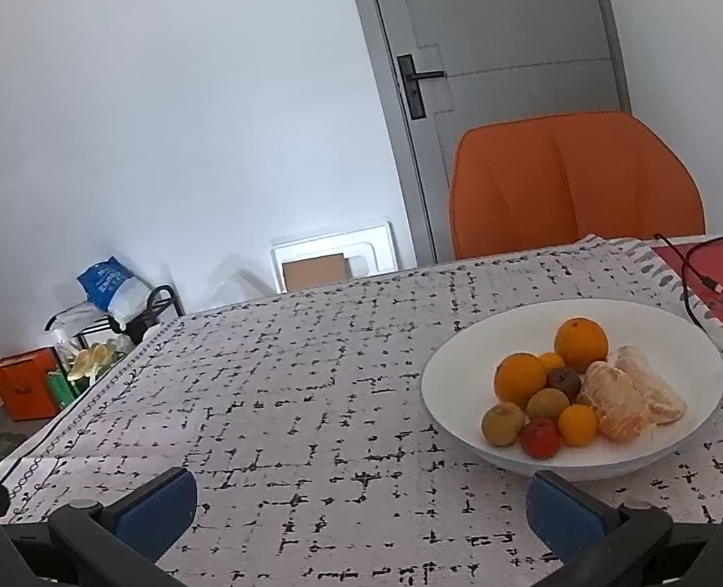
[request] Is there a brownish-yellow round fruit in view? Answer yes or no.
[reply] Yes.
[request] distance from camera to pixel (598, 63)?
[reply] It's roughly 1.57 meters from the lens.
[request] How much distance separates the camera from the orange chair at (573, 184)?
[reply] 0.87 meters from the camera.
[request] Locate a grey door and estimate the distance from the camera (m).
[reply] (504, 59), 1.62 meters
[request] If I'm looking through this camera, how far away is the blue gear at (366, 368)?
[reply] I can't see the blue gear here.
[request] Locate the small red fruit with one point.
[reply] (542, 440)
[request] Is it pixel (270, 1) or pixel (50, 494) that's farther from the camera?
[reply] Pixel (270, 1) is the more distant one.
